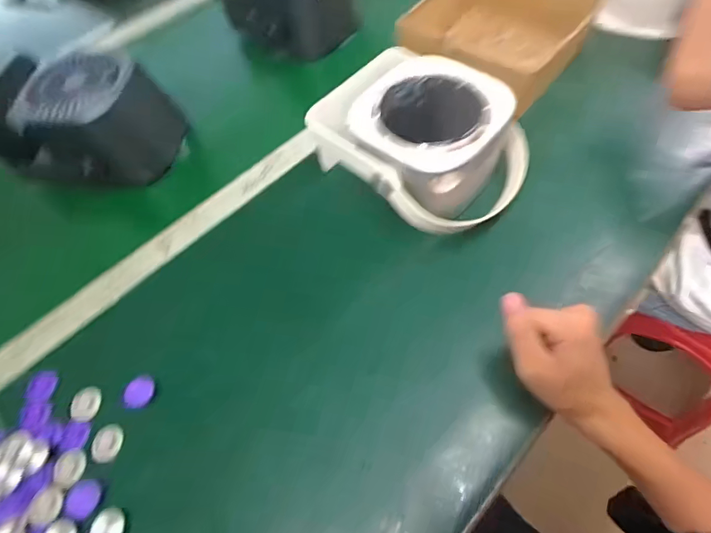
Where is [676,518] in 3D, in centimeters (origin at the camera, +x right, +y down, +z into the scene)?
(23.9, 18.8, 28.4)

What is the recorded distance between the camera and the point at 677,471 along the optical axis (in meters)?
0.29

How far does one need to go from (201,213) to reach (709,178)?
579 mm

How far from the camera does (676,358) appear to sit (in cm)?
101.4

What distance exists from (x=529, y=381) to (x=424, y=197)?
0.19m

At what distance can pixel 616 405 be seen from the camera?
30.0 cm

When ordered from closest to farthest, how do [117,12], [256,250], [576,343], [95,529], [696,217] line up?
[576,343], [95,529], [256,250], [696,217], [117,12]

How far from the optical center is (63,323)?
0.46m

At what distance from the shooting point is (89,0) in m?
0.89

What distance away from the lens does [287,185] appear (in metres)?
0.49

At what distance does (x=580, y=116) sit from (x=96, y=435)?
63.9 centimetres

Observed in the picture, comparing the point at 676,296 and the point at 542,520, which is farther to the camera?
the point at 542,520

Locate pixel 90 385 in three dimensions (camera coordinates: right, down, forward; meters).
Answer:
(-0.244, 0.111, 0.416)

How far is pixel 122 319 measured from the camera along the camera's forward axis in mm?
436

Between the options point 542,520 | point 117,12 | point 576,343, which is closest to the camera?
point 576,343

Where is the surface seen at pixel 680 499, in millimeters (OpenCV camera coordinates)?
(243, 174, 284)

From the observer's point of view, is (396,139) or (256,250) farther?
(256,250)

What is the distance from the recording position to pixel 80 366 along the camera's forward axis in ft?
1.40

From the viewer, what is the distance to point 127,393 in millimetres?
402

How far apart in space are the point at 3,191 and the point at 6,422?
56.6cm

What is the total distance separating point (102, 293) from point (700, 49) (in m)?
0.64

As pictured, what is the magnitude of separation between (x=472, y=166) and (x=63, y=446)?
444mm
